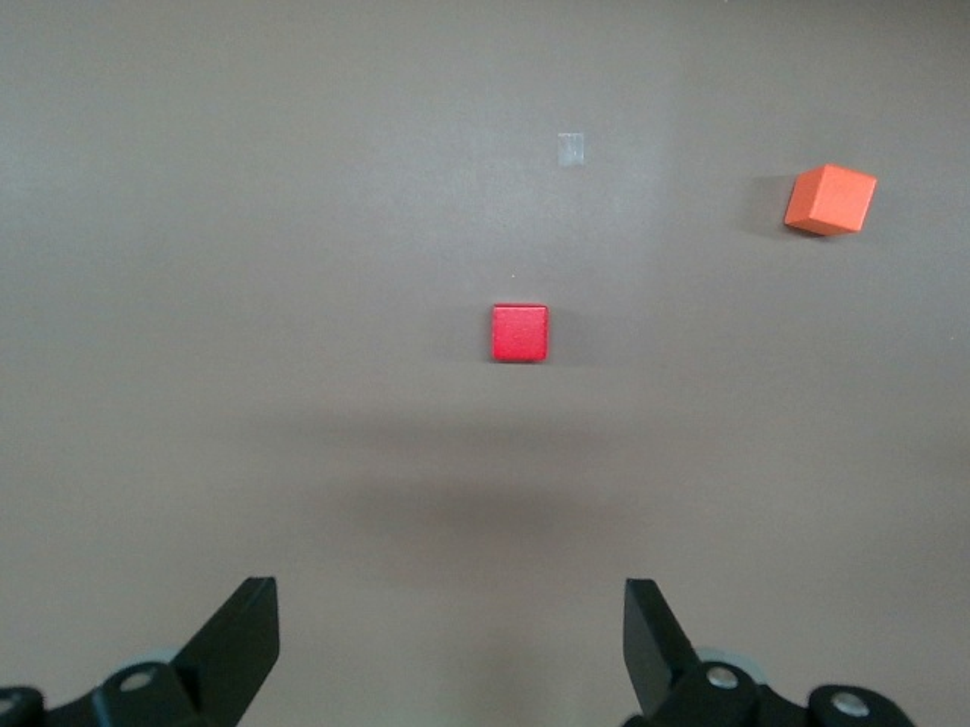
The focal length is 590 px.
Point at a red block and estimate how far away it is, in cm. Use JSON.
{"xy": [520, 324], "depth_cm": 53.5}
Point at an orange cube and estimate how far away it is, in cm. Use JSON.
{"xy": [834, 196], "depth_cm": 51.8}
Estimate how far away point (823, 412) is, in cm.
59.5
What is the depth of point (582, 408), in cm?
59.3
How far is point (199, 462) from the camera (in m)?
0.598
